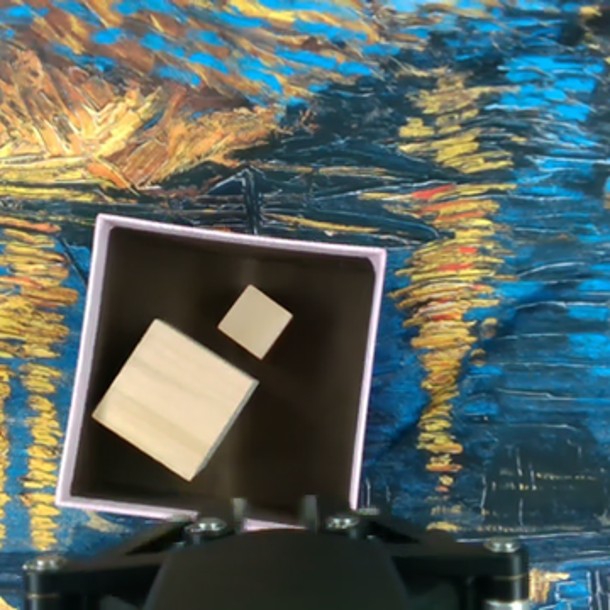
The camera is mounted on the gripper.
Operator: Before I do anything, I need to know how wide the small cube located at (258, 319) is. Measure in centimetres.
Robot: 3.1 cm
